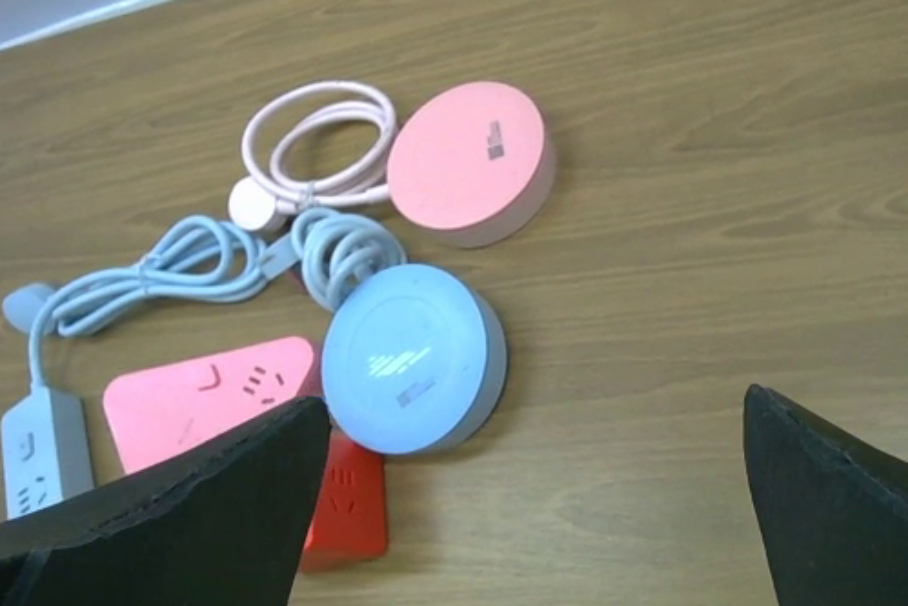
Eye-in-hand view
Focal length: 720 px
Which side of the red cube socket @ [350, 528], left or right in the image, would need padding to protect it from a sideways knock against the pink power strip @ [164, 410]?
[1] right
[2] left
2

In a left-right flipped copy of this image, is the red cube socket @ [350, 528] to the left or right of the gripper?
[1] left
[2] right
2

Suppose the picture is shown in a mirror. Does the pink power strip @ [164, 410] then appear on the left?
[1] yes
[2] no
2

